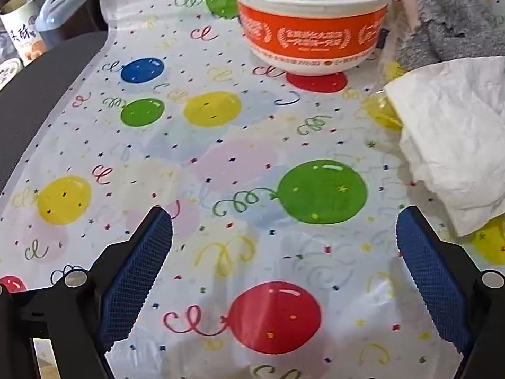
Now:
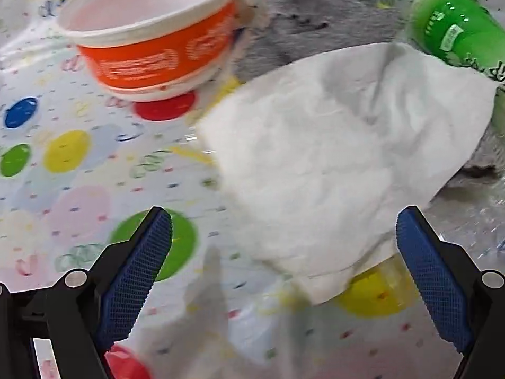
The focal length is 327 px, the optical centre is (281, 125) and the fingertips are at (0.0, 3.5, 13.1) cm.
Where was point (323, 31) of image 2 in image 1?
[463, 39]
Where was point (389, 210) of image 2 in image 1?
out of view
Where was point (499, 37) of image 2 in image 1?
out of view
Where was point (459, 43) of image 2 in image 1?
out of view
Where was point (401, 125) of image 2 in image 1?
out of view
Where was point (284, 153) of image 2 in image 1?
[450, 118]
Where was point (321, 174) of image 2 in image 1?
[474, 136]
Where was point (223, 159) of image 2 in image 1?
[407, 116]
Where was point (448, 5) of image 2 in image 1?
out of view
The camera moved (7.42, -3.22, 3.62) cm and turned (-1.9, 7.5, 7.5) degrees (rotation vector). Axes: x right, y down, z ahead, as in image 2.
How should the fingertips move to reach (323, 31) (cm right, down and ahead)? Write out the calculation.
Same point in image 1: (463, 39)
Lens distortion: too large to triangulate
Depth by eye ≈ 18.4 cm
Right of the camera ≈ 2.4 cm
Down from the camera ≈ -5.5 cm
From the fingertips = (right, down, depth) − fingertips = (2.4, -5.5, 18.4) − (0.0, 3.5, 13.1) = (2.4, -9.0, 5.3) cm
Would the fingertips close on that exact spot? no
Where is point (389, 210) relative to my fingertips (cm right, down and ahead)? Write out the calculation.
Same point in image 1: out of view, so can't triangulate
Depth by eye ≈ 13.6 cm
Right of the camera ≈ 4.8 cm
Down from the camera ≈ 3.8 cm
From the fingertips = (right, down, depth) − fingertips = (4.8, 3.8, 13.6) − (0.0, 3.5, 13.1) = (4.8, 0.3, 0.5) cm
Would the fingertips close on that exact spot? maybe
